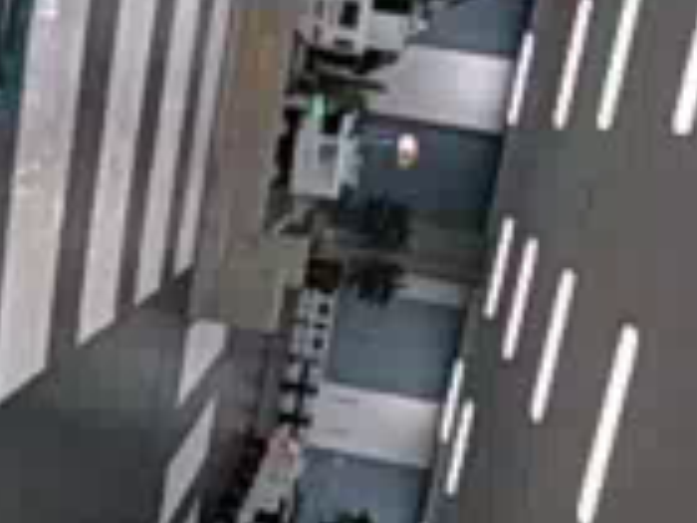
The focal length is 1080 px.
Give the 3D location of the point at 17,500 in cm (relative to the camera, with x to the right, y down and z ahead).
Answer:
(-118.6, 85.3, 370.6)

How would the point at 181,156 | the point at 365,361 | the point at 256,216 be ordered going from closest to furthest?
the point at 181,156 → the point at 256,216 → the point at 365,361

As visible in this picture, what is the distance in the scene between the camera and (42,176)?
3383 mm

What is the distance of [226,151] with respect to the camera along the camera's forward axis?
270.58 inches

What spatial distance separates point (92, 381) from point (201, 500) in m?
4.873

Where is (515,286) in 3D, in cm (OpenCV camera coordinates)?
(174.3, 29.0, 1182.9)

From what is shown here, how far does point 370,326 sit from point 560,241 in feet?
18.658

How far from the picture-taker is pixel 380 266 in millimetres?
14909

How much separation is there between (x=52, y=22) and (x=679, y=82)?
457.3 cm

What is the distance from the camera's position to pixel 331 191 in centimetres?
965.9

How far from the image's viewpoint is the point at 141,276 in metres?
5.112

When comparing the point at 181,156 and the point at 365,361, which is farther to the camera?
the point at 365,361

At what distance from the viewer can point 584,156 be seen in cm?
923.0

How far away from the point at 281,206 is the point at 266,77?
255.9 cm

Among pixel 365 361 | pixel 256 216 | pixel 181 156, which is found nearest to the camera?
pixel 181 156

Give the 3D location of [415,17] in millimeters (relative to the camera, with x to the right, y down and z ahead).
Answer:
(576, -2217, 10268)

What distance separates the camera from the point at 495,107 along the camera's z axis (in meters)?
14.776

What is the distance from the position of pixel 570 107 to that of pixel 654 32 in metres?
2.627

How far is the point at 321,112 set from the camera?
928.9 centimetres

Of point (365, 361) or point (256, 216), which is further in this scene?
point (365, 361)

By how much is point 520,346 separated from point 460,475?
7.404 feet

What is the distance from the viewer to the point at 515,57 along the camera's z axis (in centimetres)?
1472.6
